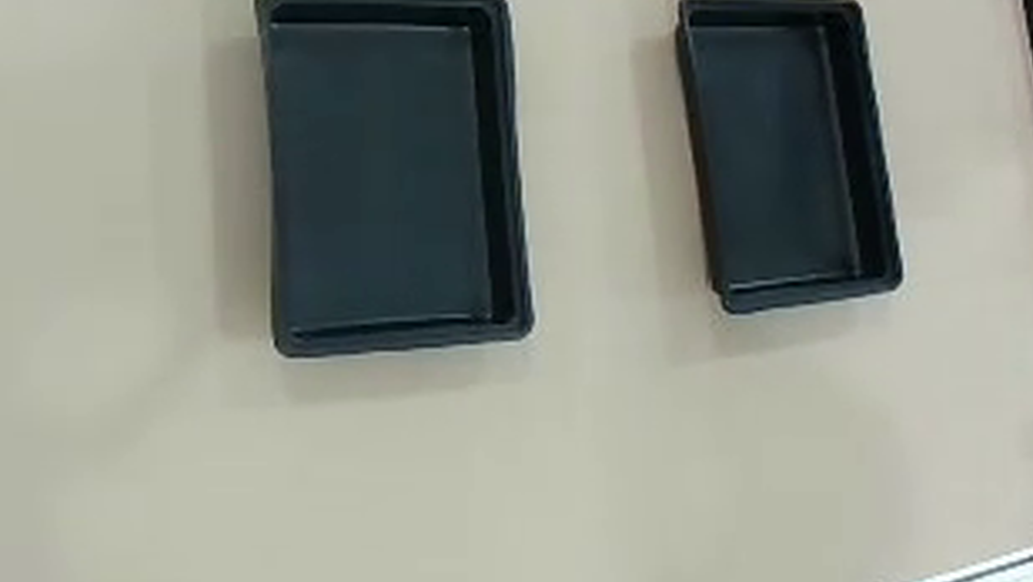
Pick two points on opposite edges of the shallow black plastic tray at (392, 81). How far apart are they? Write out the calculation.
Physical span ≈ 13.1 cm
Opposite edges: (272, 172), (516, 161)
Span in pixels = sqrt((516 - 272)^2 + (172 - 161)^2) = 244 px
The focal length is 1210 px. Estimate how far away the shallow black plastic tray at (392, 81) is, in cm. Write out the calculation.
Depth = focal length * physical span / span in pixels = 1210 * 13.1 / 244 = 65.0 cm
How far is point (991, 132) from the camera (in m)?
0.812
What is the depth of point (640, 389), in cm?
69.8
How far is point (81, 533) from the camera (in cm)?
57.7
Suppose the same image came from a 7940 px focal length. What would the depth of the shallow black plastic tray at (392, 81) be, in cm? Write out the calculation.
Depth = focal length * physical span / span in pixels = 7940 * 13.1 / 244 = 426.3 cm
